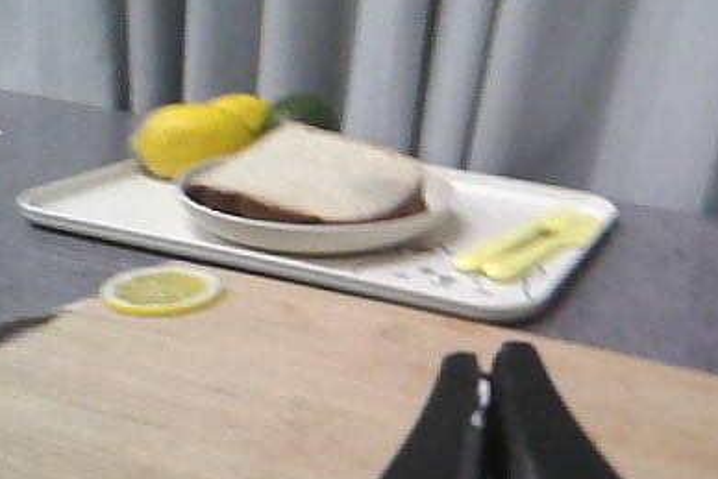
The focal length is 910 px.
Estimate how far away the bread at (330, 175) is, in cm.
63.2
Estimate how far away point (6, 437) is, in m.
0.349
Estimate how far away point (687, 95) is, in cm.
78.6
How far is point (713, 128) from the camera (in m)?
0.774
